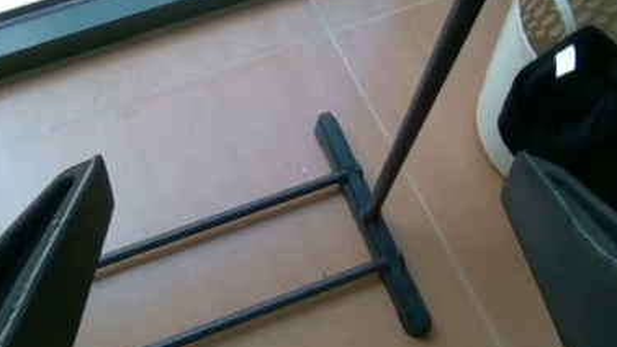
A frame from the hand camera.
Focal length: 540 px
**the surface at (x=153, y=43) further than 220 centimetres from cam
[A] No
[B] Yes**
[A]

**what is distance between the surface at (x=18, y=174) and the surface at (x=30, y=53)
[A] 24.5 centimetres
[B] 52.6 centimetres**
[A]

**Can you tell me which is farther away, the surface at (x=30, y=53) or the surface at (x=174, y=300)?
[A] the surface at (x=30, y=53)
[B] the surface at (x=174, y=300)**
[A]

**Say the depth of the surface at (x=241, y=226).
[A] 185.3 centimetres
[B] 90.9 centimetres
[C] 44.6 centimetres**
[B]

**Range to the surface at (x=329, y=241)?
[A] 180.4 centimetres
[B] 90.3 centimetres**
[B]

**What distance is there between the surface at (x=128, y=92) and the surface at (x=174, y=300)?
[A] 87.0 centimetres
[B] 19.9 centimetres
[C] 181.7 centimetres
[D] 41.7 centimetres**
[D]

